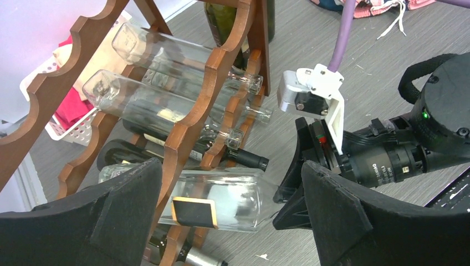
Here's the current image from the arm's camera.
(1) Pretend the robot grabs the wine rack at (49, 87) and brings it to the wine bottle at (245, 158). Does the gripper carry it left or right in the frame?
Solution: right
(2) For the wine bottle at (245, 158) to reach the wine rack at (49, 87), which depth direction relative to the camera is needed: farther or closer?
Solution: closer
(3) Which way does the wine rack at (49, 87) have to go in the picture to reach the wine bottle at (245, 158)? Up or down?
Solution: down
